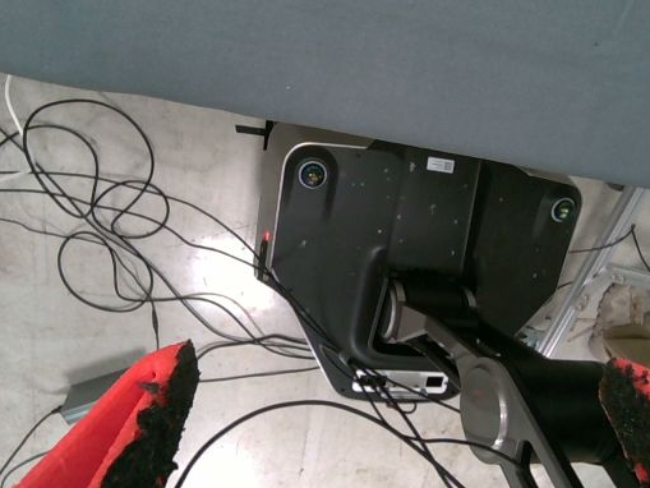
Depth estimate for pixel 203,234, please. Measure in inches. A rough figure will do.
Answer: From the lens, pixel 203,234 is about 51 in away.
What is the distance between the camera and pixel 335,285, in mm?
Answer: In camera coordinates, pixel 335,285 has a depth of 1010 mm.
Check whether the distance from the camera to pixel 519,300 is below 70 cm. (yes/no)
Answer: no
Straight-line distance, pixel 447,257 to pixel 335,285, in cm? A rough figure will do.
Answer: In the real scene, pixel 447,257 and pixel 335,285 are separated by 26 cm, point to point.
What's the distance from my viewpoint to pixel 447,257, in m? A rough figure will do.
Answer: Looking through the camera, pixel 447,257 is about 1.07 m away.
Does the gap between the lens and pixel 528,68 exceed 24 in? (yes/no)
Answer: no
